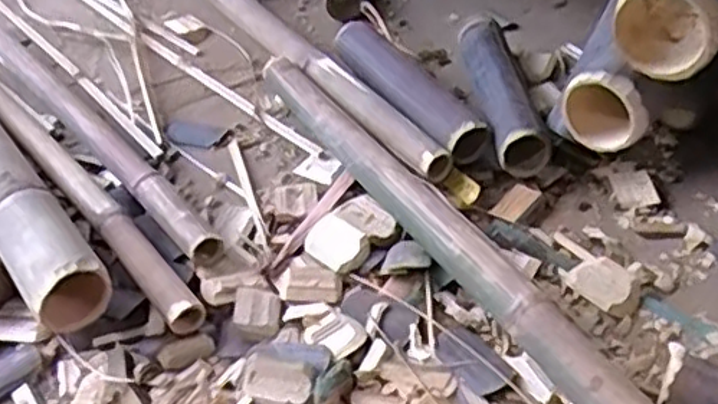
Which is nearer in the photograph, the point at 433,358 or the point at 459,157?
the point at 433,358

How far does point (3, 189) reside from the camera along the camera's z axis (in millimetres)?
778

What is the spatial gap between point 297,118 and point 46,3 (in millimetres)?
533

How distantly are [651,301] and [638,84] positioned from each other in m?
0.242

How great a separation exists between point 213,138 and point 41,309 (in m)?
0.315

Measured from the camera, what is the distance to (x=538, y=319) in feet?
2.086

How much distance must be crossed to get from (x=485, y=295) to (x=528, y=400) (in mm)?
92

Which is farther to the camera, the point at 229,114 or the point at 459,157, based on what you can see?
the point at 229,114

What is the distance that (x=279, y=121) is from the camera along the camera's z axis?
0.941m

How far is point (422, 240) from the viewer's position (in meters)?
0.731

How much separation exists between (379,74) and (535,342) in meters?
0.405

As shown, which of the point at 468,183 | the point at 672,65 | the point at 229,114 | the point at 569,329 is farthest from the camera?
the point at 229,114

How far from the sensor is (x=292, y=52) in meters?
0.973

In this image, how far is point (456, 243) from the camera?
2.311ft

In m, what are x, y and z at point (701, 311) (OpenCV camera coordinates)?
(0.296, 0.094, 0.695)

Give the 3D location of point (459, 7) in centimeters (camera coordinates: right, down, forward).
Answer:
(13.7, -26.4, 109.6)

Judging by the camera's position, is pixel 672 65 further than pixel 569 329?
No

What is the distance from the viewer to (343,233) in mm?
773

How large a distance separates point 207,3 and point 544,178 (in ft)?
1.808

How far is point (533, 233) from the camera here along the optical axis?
30.45 inches

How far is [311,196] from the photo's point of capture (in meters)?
0.832

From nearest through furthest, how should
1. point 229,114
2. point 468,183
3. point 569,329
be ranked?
1. point 569,329
2. point 468,183
3. point 229,114

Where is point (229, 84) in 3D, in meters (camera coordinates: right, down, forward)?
(-0.163, -0.149, 1.017)
